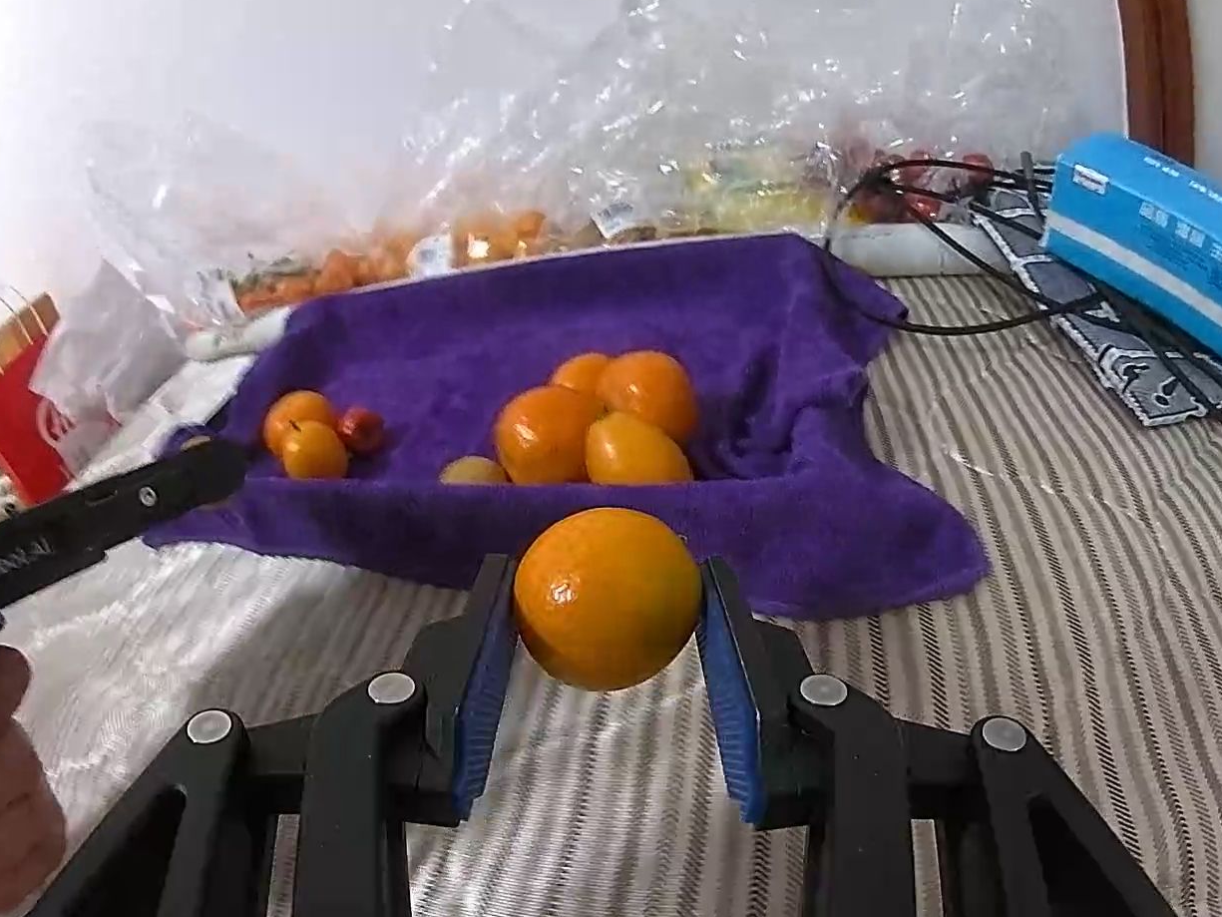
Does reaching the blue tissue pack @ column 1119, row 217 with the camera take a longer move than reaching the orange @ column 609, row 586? yes
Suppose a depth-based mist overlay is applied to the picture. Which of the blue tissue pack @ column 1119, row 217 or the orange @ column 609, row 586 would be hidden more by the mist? the blue tissue pack
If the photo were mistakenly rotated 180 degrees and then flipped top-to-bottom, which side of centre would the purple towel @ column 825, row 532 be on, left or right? left
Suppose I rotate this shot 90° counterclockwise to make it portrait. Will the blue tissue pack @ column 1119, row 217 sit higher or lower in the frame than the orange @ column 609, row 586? higher
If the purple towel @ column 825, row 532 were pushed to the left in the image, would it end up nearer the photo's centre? yes
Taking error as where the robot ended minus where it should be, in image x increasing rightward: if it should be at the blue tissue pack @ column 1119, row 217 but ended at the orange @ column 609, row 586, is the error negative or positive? negative
